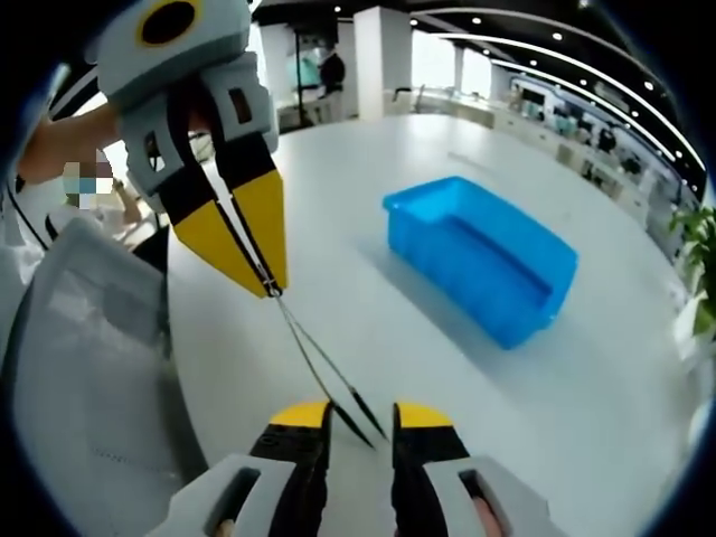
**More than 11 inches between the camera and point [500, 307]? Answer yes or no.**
no

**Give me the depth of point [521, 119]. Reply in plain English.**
Around 60.4 inches.

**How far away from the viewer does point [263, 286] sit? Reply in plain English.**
Point [263, 286] sits about 3.6 inches away.

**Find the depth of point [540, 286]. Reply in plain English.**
7.7 inches or so.

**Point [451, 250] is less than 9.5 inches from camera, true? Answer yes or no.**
yes

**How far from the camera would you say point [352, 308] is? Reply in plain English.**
About 7.7 inches from the camera.

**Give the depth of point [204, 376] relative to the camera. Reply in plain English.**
6.0 inches, roughly.

